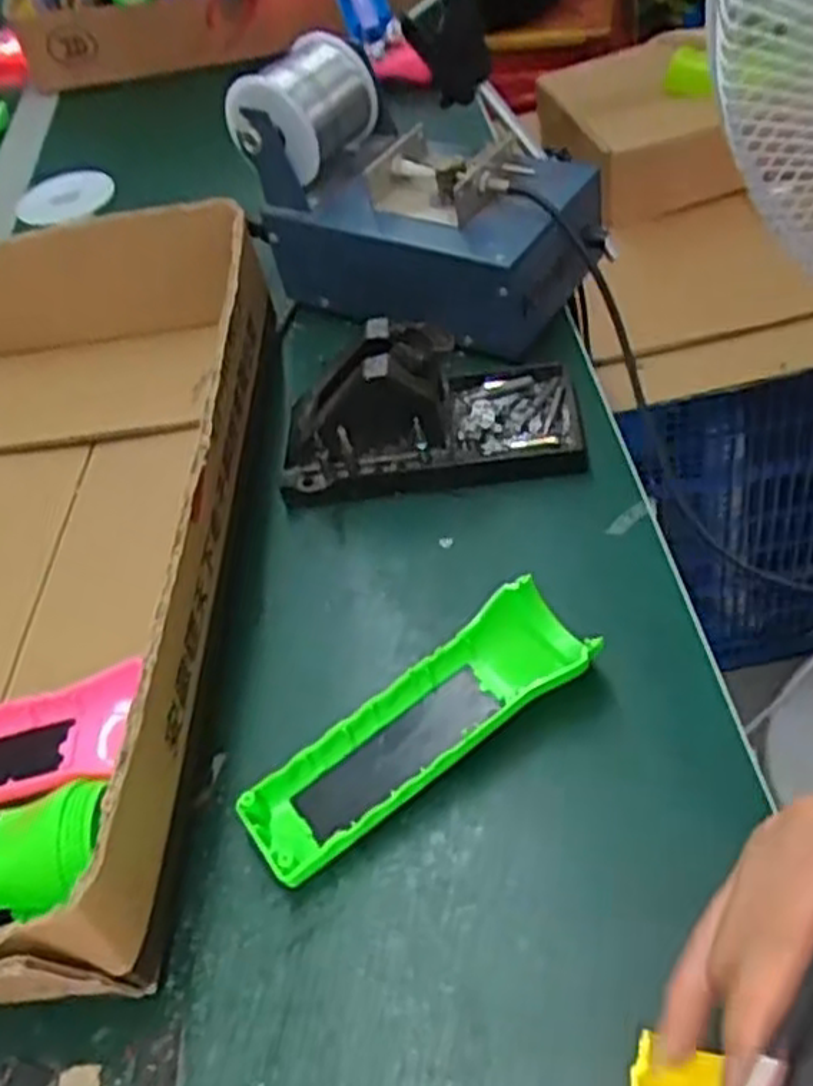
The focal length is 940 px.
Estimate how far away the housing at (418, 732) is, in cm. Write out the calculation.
Edge pixels: (255, 847), (557, 619)
Physical size: about 15.6 cm
Apparent size = sqrt((557 - 255)^2 + (847 - 619)^2) = 378 px
Distance = focal length * physical size / apparent size = 940 * 15.6 / 378 = 38.8 cm
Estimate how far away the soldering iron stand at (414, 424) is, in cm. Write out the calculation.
Edge pixels: (288, 426), (575, 393)
Physical size: about 15.1 cm
Apparent size = sqrt((575 - 288)^2 + (426 - 393)^2) = 289 px
Distance = focal length * physical size / apparent size = 940 * 15.1 / 289 = 49.1 cm
